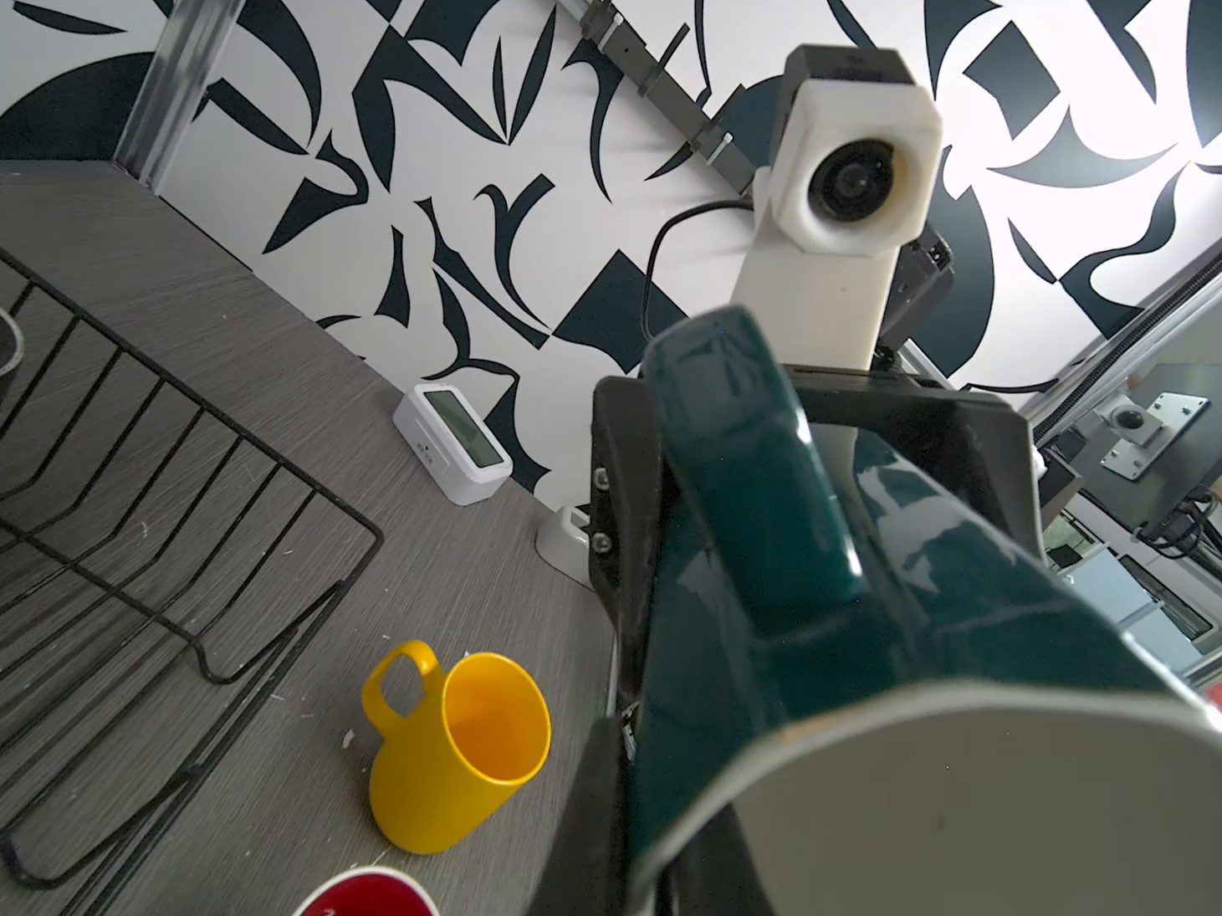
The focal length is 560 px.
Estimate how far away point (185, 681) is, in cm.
33.8
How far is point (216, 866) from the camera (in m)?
0.294
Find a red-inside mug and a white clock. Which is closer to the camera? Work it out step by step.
Red-inside mug: pixel (368, 912), depth ≈ 28.1 cm
White clock: pixel (441, 424), depth ≈ 62.5 cm
Compare the depths: 28.1 < 62.5
Closer to the camera: red-inside mug
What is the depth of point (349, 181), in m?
0.668
